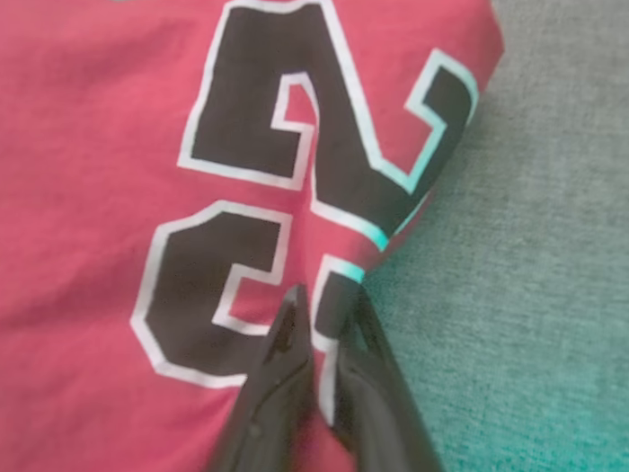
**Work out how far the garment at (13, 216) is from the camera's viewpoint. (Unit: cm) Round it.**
10 cm

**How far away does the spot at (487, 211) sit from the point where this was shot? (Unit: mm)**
101 mm

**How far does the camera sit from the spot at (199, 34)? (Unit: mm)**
113 mm

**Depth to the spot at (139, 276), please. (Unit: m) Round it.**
0.10 m

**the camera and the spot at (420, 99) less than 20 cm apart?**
Yes

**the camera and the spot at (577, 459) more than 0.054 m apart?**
Yes

